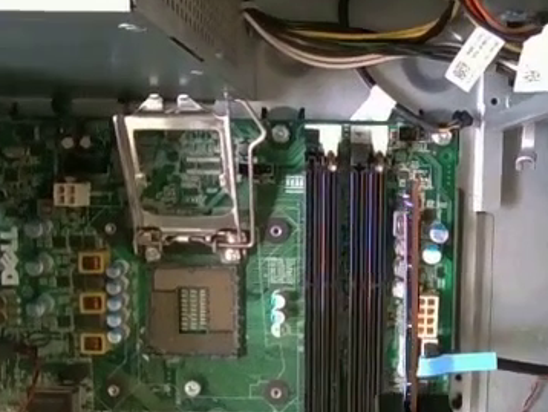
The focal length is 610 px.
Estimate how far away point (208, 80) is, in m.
0.21
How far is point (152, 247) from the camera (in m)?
0.27
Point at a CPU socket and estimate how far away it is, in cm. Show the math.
Pixel: (193, 308)
Opposite edges: (150, 311), (238, 311)
Apparent size = 238 - 150 = 88 px
Real size ~ 3.9 cm
Distance = focal length * real size / apparent size = 610 * 3.9 / 88 = 27.0 cm
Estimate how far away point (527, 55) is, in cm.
17.4
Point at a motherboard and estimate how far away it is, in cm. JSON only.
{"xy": [72, 314], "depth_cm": 27.5}
